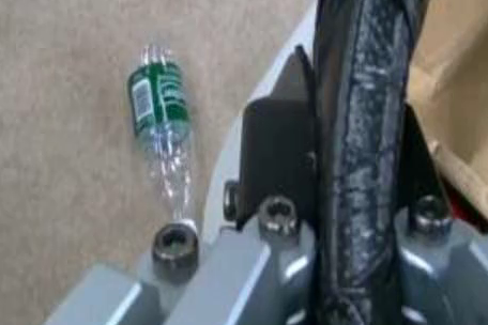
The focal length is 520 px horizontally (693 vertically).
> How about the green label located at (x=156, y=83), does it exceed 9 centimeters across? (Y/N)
N
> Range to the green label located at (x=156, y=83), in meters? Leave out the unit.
0.556
